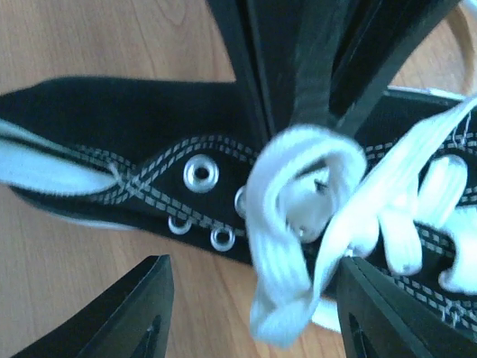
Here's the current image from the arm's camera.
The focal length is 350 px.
Query: To withdraw sideways from the metal eyelet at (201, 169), should the gripper move to the left or to the right?
Result: Right
Query: The shoe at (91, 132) is where the metal eyelet has to end up. Which way does it move, left or right?
Result: Left
Query: Would the gripper fingertips overshoot the shoe given a forward move of 100 mm?
Result: Yes
